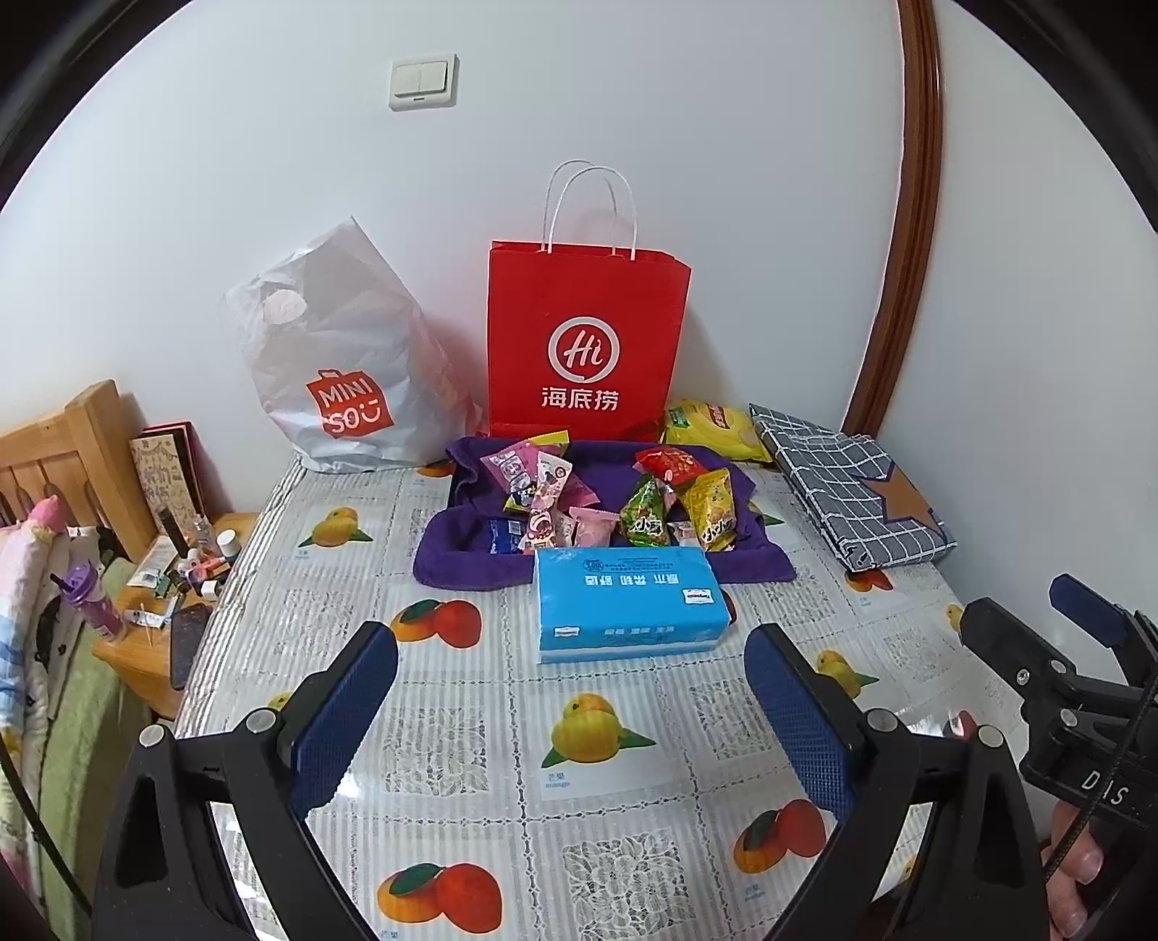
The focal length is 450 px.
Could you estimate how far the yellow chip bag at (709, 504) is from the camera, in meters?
I'd estimate 0.436 m.
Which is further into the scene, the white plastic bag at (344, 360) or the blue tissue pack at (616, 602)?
The white plastic bag is more distant.
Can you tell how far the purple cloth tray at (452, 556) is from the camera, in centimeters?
Roughly 39.1 cm from the viewpoint.
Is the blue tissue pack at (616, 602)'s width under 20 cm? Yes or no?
yes
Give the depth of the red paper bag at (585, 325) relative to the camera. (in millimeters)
About 483 mm.
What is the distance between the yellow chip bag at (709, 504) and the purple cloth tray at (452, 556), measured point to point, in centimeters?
approx 25.6 cm
